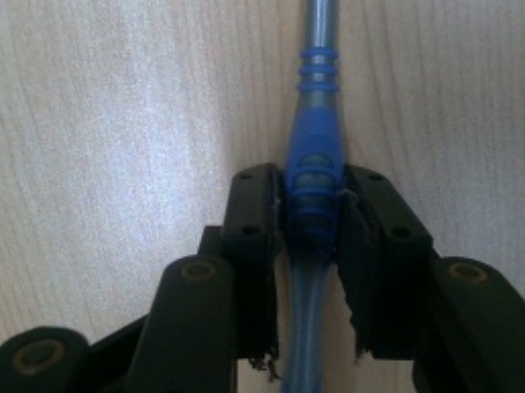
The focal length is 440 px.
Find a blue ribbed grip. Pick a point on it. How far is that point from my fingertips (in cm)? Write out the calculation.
Where the fingertips would meet: at (296, 216), depth ≈ 11.2 cm
Blue ribbed grip: at (316, 100), depth ≈ 9.5 cm
Ahead = object depth − fingertip depth = 9.5 − 11.2 = -1.7 cm
Right of the fingertips ≈ 0.3 cm
Down from the fingertips ≈ -2.6 cm
Straight-line distance = √(ahead² + right² + down²) = √((-1.7)² + 0.3² + (-2.6)²) = 3.1 cm
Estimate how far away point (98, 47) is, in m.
0.10
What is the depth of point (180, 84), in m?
0.10
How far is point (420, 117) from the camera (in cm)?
10.3
